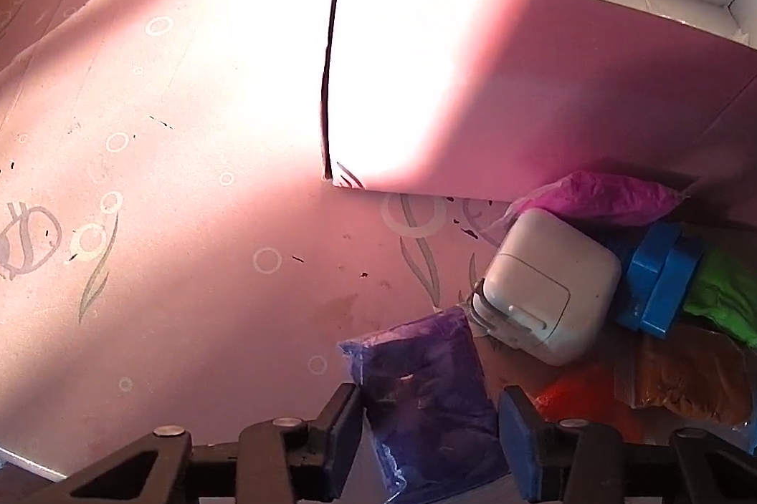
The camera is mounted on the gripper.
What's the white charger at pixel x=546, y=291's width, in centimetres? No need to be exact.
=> 4 centimetres.
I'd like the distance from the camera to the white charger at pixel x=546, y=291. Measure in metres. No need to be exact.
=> 0.18 metres.
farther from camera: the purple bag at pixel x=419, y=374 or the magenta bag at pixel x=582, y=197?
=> The magenta bag.
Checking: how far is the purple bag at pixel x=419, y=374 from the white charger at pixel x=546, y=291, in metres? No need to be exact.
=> 0.06 metres.
